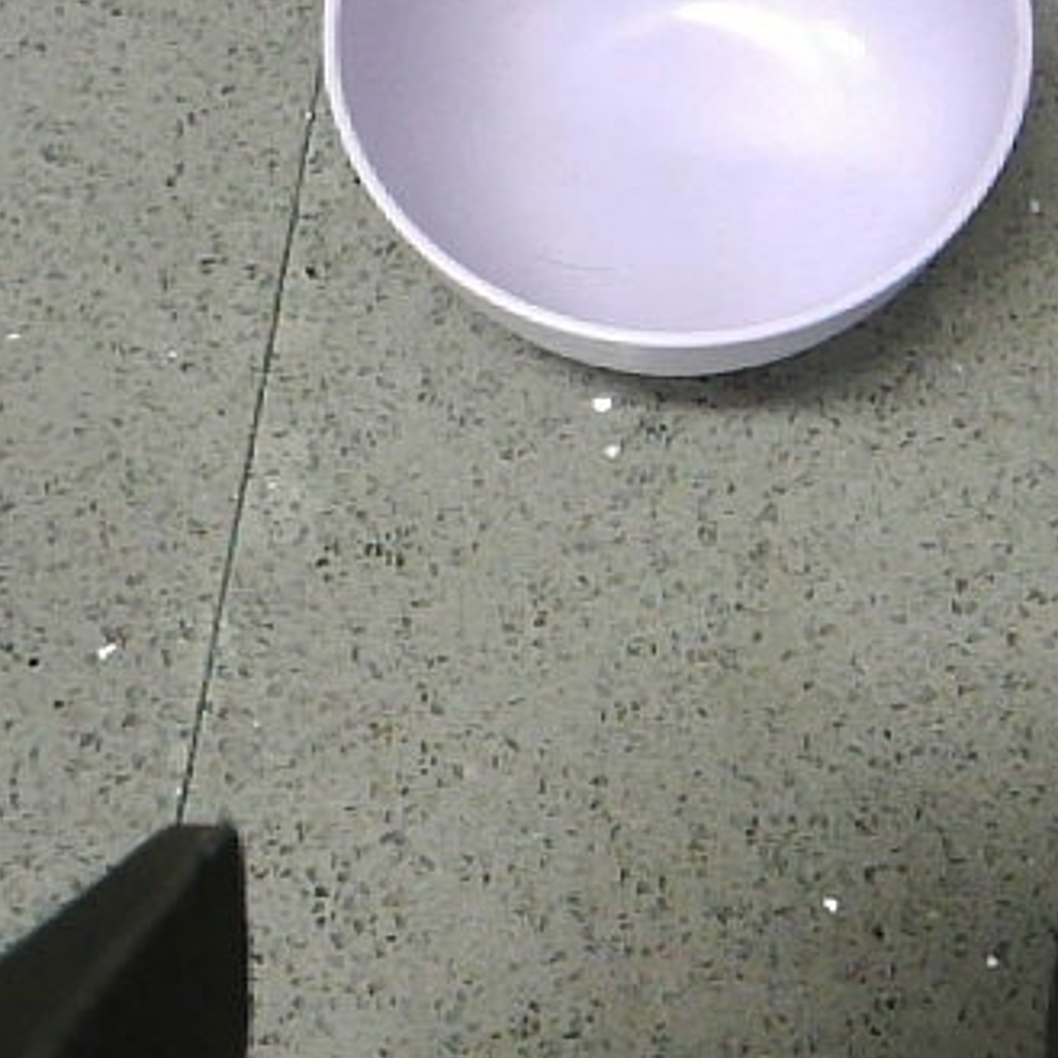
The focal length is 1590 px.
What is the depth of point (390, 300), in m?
0.348
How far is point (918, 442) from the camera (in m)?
0.337
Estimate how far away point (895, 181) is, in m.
0.326
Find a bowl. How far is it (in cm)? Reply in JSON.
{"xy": [676, 85], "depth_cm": 35.0}
